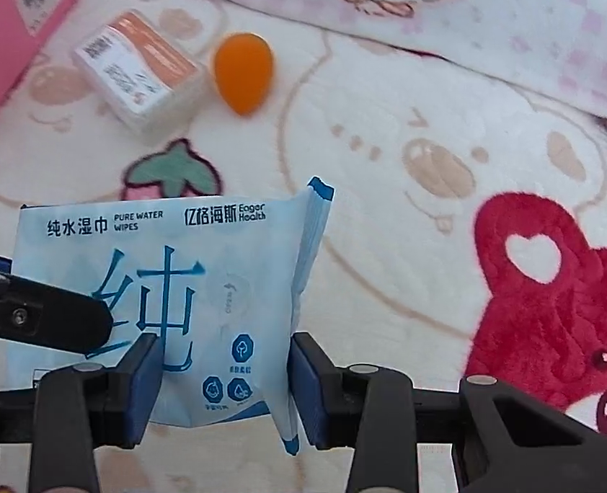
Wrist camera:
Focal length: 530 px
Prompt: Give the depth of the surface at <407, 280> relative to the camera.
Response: Roughly 28.7 centimeters from the viewpoint.

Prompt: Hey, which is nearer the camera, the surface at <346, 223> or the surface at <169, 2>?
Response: The surface at <346, 223> is closest.

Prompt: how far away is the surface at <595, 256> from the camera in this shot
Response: Depth: 29.8 centimeters.

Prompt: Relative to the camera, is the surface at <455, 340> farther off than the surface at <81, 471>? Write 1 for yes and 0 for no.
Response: 1

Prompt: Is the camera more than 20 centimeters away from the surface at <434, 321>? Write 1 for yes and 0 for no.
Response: 1

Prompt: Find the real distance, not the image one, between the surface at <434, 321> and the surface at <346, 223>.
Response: 7.3 centimeters or so.

